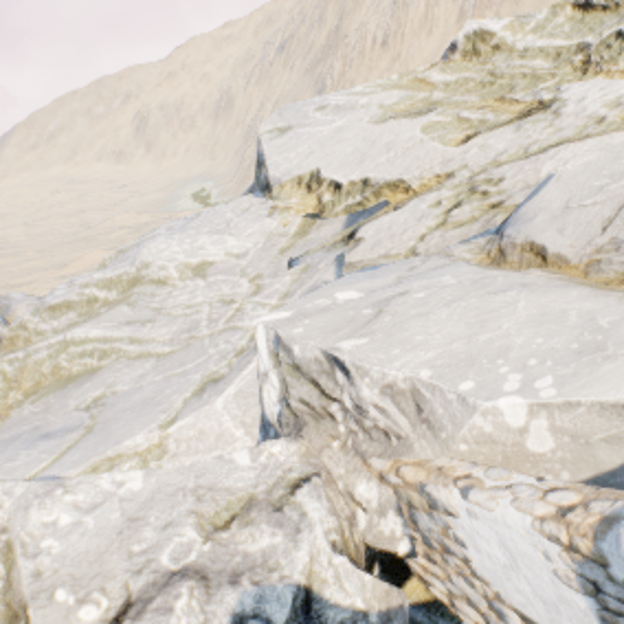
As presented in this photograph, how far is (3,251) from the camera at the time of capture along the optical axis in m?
73.0

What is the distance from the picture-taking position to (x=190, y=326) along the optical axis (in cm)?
1271

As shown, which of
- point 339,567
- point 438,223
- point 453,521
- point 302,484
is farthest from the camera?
point 438,223

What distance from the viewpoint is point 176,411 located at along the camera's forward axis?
9.94 meters

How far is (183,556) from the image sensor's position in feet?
21.2

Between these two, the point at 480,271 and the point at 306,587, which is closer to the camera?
the point at 306,587

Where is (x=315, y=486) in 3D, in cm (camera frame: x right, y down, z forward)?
(8, 160, 664)

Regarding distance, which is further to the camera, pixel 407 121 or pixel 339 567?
pixel 407 121

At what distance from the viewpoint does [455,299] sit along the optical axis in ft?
23.2

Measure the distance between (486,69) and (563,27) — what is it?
176 cm

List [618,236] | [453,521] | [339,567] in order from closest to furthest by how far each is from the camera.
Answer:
[453,521]
[339,567]
[618,236]

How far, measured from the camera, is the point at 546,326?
6500 millimetres

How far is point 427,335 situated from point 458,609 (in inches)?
107

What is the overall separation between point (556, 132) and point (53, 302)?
1174 cm

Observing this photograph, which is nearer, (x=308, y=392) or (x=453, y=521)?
(x=453, y=521)

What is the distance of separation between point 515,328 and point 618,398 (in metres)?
1.38

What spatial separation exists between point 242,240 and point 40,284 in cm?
4256

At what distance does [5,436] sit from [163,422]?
4751 mm

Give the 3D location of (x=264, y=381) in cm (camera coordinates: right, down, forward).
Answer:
(-45, 73, 784)

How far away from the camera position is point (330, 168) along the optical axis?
14258 millimetres

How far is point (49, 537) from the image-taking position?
679cm

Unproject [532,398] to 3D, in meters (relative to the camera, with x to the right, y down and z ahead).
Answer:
(1.85, 0.71, 5.66)

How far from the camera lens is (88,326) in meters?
14.7
